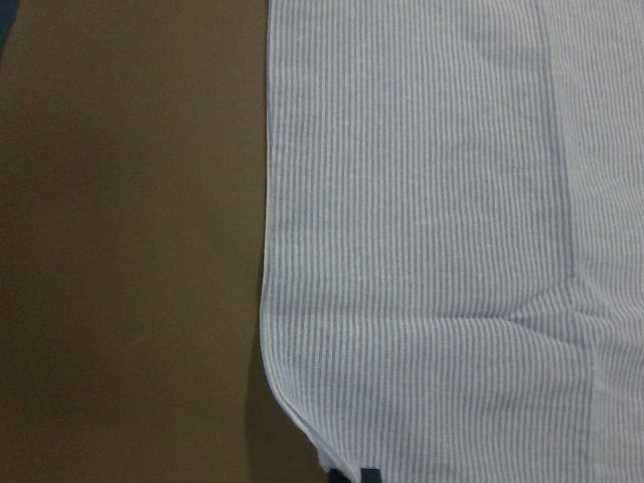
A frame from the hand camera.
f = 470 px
Is the point at <435, 384> more distant from the camera than 9 centimetres? yes
How far does the camera sit from the point at <530, 449>? In centimeters, please. No need to be exact. approximately 19 centimetres
Estimate the distance that separates the point at <25, 333> and the point at <530, 449>. In centimeters, please. No need to be exact. approximately 20 centimetres
What depth would a depth sensor at the camera report for the point at <582, 314>? In centimeters, please. No need to be exact. approximately 20 centimetres
